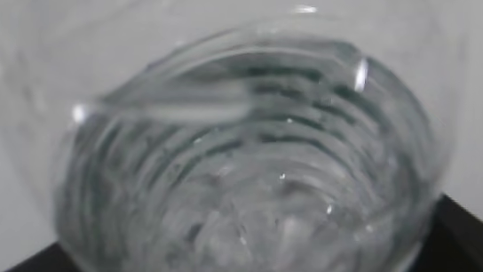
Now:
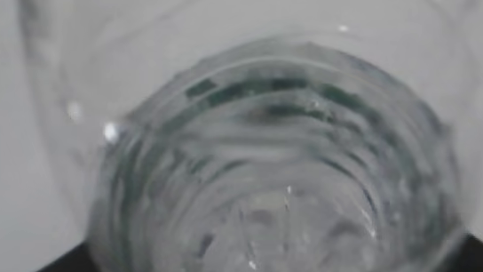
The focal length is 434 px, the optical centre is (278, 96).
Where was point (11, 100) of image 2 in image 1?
out of view
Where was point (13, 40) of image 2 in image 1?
out of view
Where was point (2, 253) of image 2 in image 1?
out of view
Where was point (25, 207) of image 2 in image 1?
out of view
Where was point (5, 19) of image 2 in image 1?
out of view
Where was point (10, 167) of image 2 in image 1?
out of view
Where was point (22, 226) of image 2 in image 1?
out of view
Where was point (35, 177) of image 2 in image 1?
out of view
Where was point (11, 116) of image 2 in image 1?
out of view
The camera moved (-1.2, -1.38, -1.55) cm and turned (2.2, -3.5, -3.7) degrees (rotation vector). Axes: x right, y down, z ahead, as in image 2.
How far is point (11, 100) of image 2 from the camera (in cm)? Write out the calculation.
Match in image 1: out of view, so can't triangulate
Depth ~ 27.0 cm
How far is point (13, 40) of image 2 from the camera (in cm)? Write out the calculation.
Match in image 1: out of view, so can't triangulate
Depth ~ 32.4 cm
